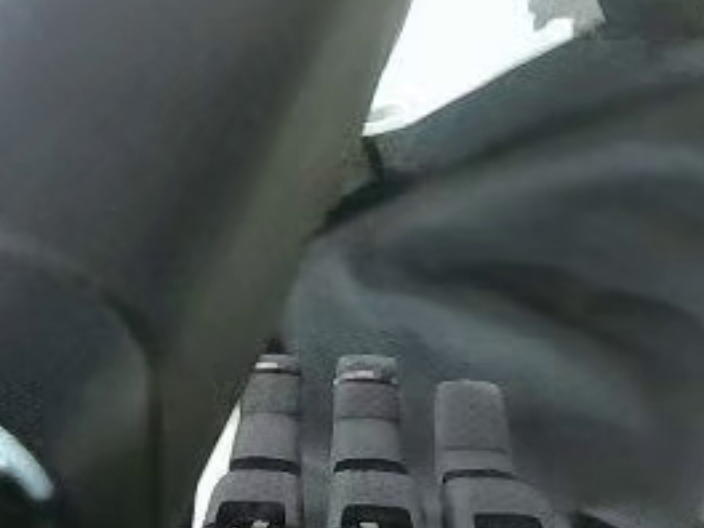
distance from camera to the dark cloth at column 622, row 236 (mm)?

339 mm

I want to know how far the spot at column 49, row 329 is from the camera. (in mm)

44 mm

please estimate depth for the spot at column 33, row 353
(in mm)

44 mm

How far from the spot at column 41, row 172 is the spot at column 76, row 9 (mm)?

13 mm

